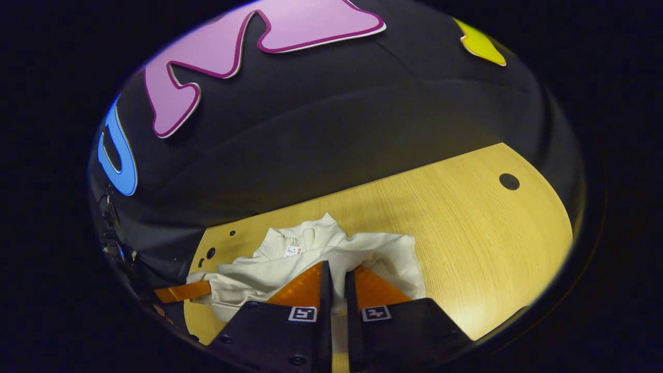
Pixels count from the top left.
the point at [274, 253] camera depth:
32.1 centimeters
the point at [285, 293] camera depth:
8.2 centimeters
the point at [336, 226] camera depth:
31.9 centimeters
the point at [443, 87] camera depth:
19.7 centimeters
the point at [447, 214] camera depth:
24.5 centimeters
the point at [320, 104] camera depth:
22.7 centimeters
